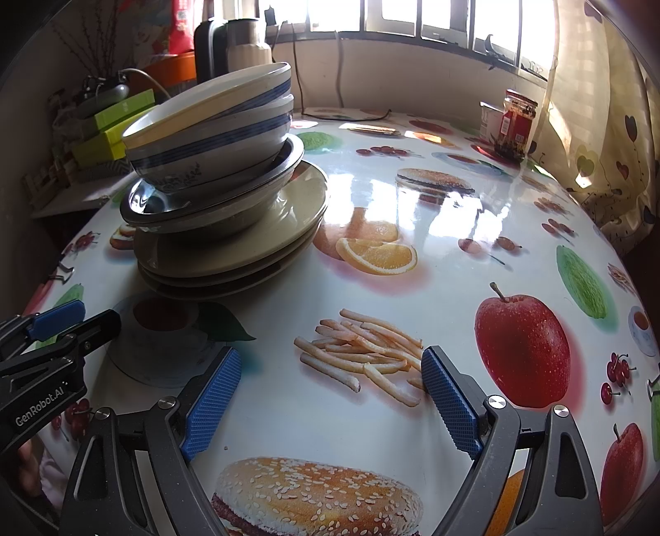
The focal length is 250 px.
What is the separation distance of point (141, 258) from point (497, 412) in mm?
189

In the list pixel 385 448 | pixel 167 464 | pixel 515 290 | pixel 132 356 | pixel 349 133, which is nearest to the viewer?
pixel 167 464

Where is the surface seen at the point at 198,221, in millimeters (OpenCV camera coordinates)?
(-63, -28, 108)

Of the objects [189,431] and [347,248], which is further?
[347,248]

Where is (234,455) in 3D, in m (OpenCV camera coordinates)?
(-0.042, 0.077, 0.086)

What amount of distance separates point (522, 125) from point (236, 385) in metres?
0.524

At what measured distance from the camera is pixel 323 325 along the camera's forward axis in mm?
132

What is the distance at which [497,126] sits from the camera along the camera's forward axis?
349mm

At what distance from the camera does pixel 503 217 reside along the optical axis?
0.674 feet

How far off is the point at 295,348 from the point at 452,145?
413mm

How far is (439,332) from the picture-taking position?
127 millimetres

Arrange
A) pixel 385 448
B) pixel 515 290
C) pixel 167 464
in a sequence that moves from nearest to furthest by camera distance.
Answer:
pixel 167 464 < pixel 385 448 < pixel 515 290

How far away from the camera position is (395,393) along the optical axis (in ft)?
0.350

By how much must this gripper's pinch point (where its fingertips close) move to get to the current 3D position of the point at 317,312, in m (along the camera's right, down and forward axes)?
(-0.008, -0.019, 0.008)

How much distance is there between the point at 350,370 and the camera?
4.53 inches

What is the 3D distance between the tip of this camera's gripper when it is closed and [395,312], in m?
0.041

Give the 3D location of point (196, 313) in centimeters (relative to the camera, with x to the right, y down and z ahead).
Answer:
(-8.0, 2.0, 13.7)

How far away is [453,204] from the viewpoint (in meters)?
0.214

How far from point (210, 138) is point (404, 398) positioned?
0.485 feet

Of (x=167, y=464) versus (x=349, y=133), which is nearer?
(x=167, y=464)

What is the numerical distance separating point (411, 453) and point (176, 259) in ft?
0.505

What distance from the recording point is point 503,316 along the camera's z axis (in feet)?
0.432

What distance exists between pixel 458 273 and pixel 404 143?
0.268m

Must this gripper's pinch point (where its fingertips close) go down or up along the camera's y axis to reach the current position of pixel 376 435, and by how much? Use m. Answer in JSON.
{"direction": "down", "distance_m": 0.031}

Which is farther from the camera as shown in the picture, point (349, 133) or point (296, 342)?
point (349, 133)

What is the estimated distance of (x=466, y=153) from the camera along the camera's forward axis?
0.326 metres

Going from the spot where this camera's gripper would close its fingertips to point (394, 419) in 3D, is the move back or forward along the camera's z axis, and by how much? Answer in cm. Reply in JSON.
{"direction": "back", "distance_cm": 3.1}
